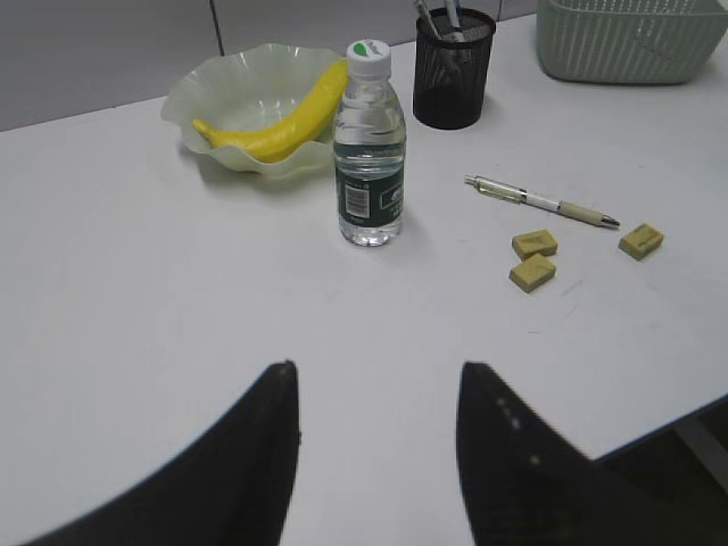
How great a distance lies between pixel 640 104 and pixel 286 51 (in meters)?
0.410

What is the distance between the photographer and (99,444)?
1.217ft

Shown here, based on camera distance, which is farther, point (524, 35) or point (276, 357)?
point (524, 35)

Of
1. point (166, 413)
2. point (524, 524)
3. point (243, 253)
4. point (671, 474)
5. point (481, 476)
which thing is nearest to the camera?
point (524, 524)

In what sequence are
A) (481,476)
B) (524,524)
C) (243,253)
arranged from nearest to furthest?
(524,524) < (481,476) < (243,253)

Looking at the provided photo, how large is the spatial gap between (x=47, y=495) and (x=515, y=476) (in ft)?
1.193

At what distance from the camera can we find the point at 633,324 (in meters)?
0.433

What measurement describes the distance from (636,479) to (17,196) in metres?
1.106

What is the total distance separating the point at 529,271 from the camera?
458mm

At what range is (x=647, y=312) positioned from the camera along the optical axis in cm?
44.1

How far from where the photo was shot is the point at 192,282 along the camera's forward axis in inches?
18.43

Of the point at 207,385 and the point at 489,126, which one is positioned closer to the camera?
the point at 207,385

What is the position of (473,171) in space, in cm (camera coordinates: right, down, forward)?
(11.1, -8.2, 56.7)

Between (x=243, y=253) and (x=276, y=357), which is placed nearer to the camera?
(x=276, y=357)

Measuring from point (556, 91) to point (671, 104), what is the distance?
0.415 ft

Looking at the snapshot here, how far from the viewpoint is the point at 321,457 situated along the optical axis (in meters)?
0.362

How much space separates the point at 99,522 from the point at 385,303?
389 millimetres

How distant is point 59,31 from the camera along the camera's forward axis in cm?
58.8

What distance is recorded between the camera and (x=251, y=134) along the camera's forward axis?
558 mm

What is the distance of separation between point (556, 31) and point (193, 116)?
1.369ft

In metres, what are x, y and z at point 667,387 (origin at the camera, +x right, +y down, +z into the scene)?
(0.212, 0.095, 0.396)

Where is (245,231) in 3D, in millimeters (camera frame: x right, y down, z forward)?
(-109, -19, 511)

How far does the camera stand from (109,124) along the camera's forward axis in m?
0.634
